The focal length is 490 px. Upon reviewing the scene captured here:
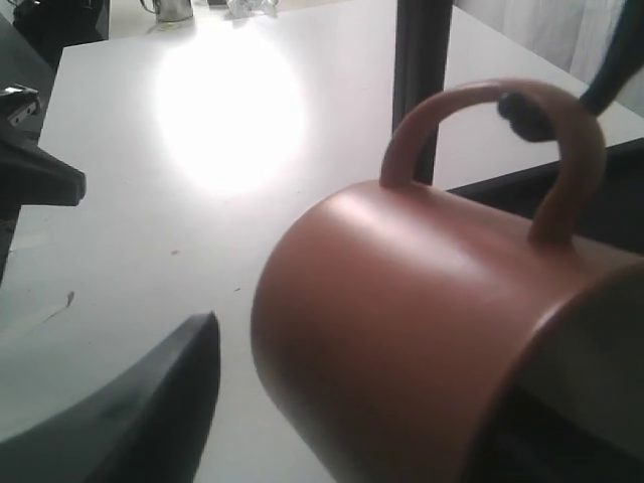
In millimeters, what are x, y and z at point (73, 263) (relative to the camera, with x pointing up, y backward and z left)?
(-43, -508, 251)

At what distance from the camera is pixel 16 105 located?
38.4 centimetres

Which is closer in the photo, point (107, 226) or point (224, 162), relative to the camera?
point (107, 226)

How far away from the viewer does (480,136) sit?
2.096ft

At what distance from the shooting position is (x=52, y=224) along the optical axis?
1.832 ft

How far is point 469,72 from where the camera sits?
2.565ft

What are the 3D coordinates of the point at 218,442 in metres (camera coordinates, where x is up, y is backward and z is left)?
(-0.158, -0.356, 0.073)

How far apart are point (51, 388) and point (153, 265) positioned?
142 millimetres

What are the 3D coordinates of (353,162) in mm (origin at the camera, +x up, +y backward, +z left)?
(73, -615, -41)

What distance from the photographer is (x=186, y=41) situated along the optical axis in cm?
97.2

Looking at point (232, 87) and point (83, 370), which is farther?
point (232, 87)

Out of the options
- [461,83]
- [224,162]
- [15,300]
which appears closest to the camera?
[15,300]

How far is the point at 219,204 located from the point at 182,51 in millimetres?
496

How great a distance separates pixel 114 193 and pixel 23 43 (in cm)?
120.4

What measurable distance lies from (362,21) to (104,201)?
2.113ft

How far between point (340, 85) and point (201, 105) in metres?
0.22

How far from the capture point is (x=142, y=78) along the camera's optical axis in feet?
2.80

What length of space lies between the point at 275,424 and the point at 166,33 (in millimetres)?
886

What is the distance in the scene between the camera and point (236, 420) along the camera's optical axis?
1.205ft

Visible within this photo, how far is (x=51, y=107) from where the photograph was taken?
0.79 m

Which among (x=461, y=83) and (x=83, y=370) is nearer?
(x=83, y=370)

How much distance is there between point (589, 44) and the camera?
80.7cm

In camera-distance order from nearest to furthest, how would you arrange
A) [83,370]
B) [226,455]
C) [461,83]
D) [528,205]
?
1. [528,205]
2. [226,455]
3. [83,370]
4. [461,83]
